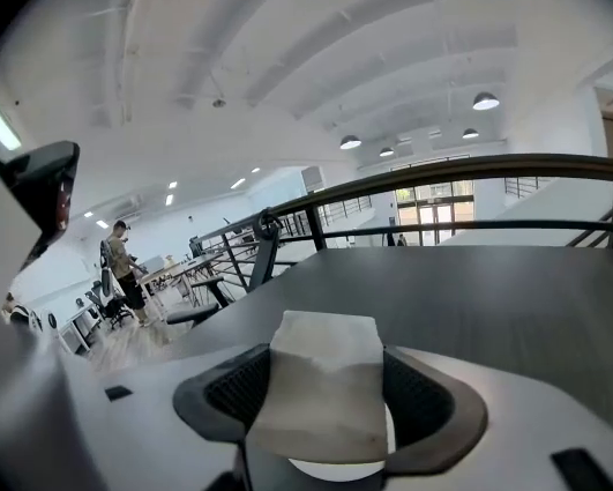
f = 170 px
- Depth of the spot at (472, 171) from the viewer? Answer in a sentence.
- The camera is separated from the spot at (472, 171) by 0.4 m.
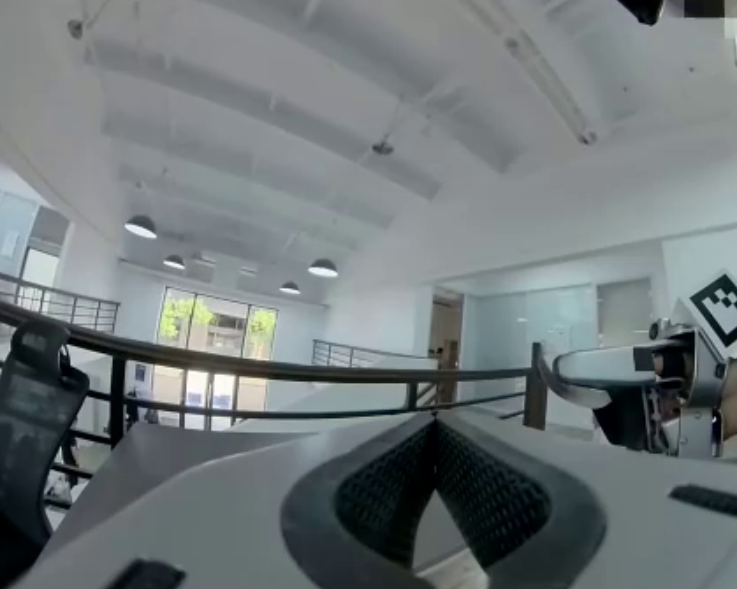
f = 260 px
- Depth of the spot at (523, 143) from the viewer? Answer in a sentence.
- The camera is separated from the spot at (523, 143) by 2.9 m.
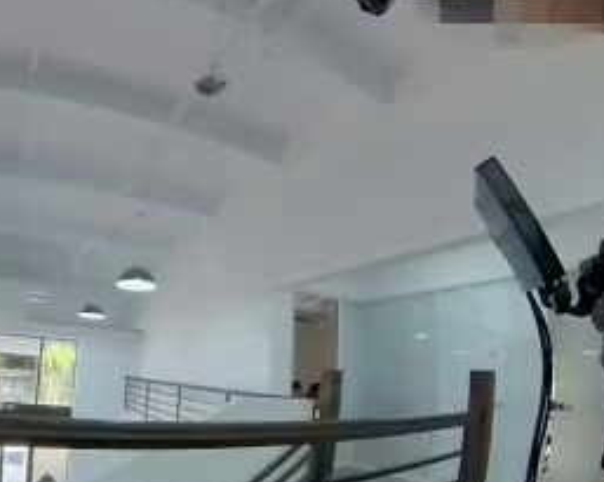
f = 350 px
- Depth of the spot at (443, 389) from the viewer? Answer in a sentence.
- The camera is separated from the spot at (443, 389) by 5.0 m.
